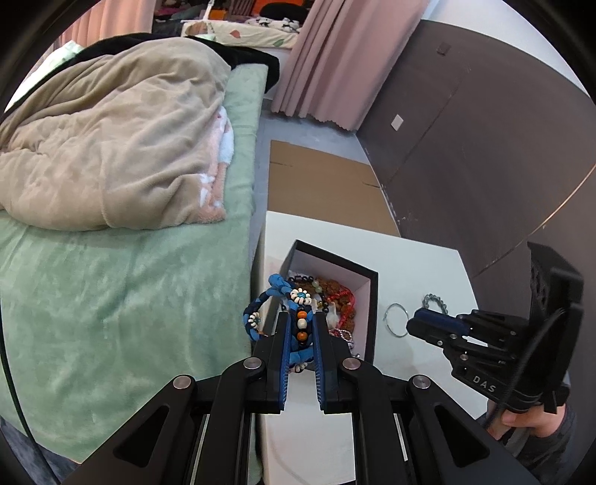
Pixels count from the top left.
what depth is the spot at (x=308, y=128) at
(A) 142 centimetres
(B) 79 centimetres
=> A
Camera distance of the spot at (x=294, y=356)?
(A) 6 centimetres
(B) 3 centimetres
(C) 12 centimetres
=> C
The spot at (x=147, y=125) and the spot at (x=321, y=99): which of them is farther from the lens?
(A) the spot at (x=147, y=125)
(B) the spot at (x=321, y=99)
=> B
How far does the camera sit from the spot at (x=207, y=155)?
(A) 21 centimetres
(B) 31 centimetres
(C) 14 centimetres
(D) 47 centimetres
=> B
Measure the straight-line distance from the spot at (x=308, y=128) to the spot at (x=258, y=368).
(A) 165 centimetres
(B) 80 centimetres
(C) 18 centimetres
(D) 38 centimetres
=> A
